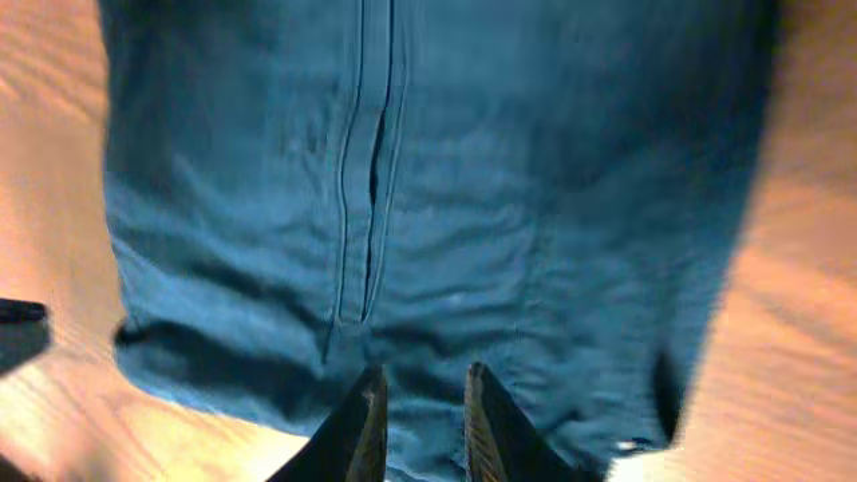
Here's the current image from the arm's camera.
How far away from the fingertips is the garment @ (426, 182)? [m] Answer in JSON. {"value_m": 0.102}
